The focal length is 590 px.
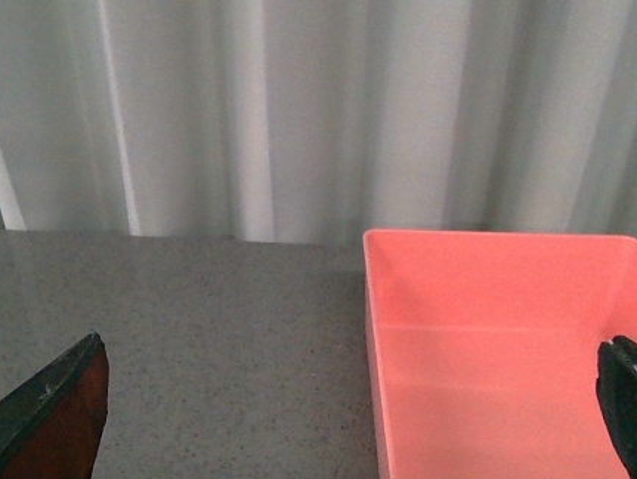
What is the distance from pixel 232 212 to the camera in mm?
721

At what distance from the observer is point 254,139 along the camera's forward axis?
643 millimetres

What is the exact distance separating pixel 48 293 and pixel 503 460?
45.9 cm

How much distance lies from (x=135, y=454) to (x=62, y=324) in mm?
185

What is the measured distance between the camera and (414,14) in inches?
22.27

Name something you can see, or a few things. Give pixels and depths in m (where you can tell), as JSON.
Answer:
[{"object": "bin", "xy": [501, 246]}, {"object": "table", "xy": [192, 348], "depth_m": 0.538}]

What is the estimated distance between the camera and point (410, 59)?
0.59 meters

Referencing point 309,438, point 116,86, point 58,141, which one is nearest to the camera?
point 309,438

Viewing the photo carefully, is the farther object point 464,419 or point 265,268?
point 265,268

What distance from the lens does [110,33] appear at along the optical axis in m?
0.57

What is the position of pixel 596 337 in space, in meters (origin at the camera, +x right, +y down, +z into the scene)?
(0.259, 0.092, 0.560)

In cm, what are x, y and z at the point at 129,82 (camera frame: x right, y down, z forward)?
(-20.0, -16.7, 60.9)

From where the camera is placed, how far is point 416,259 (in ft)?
1.77

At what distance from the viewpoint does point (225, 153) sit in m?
0.68

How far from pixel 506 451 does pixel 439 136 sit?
324mm

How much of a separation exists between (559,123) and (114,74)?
46.4 centimetres

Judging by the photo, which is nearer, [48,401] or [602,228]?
[48,401]

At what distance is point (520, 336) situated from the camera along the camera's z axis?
22.01 inches
